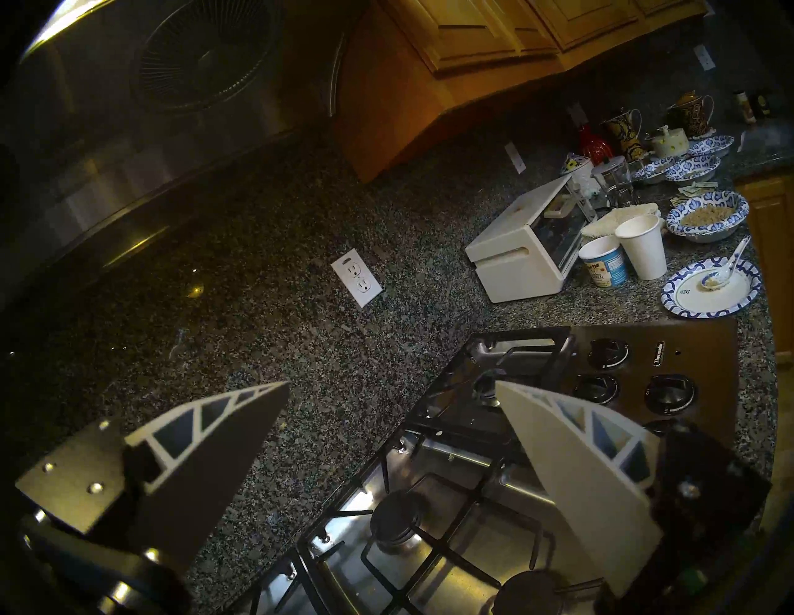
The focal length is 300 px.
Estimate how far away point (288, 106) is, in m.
0.524
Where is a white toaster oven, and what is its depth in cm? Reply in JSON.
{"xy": [525, 253], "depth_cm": 69.4}
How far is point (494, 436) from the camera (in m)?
0.439
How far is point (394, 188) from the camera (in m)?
0.729
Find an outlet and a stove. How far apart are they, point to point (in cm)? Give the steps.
Outlet: at (351, 270), depth ≈ 64.2 cm
Stove: at (448, 524), depth ≈ 36.0 cm
Difference across the image ≈ 39.1 cm
Depth difference = 64.2 - 36.0 = 28.2 cm
Straight-line distance = sqrt(difference across the image^2 + depth difference^2) = sqrt(39.1^2 + 28.2^2) = 48.2 cm
